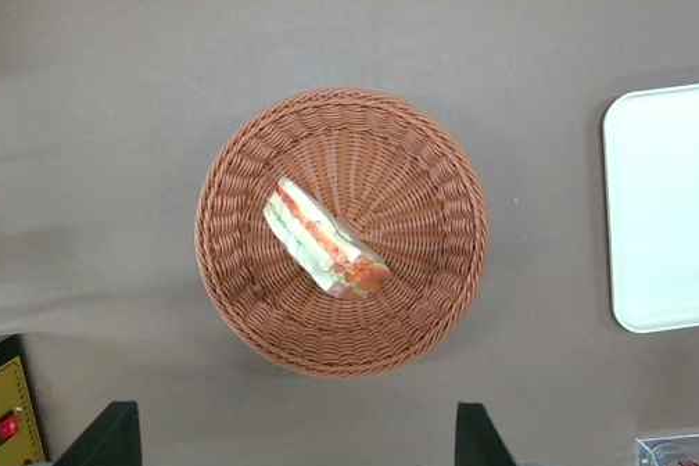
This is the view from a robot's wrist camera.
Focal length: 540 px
The basket: how wide?
=> About 29.4 cm
From where this photo was taken, how far away is the basket?
=> About 57.0 cm
